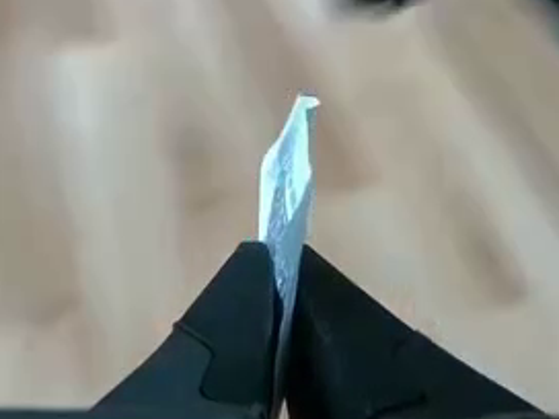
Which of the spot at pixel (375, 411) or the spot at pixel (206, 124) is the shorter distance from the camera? the spot at pixel (375, 411)
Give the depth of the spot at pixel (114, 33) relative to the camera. ~0.322m
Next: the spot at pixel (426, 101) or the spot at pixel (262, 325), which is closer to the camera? the spot at pixel (262, 325)
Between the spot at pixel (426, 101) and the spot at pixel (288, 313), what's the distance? ~0.286m
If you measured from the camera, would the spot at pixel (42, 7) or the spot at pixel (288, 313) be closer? the spot at pixel (288, 313)
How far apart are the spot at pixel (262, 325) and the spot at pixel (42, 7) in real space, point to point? ~0.291m
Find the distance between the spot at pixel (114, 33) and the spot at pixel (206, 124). ~0.071m
